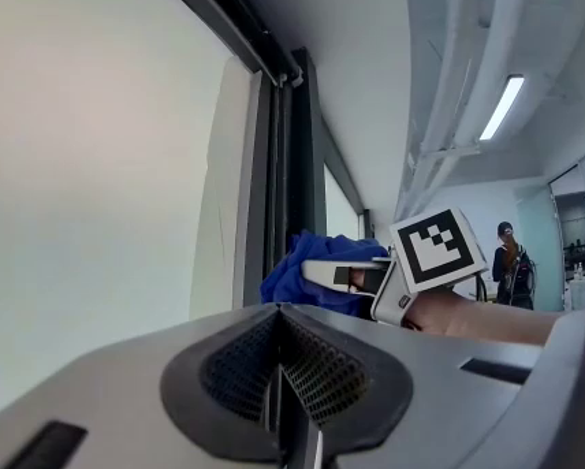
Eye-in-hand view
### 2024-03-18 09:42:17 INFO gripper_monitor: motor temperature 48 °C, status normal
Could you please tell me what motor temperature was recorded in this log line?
The recorded motor temperature was 48 °C.

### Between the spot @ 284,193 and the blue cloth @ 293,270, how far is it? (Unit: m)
0.120 metres.

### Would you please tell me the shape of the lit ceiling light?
A long, thin rectangle

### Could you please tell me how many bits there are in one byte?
Eight bits

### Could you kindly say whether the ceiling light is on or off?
It is on

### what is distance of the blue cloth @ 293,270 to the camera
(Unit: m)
0.257 metres.

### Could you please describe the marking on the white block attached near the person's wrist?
It has a black and white, blocky square pattern, like a printed tracking marker.

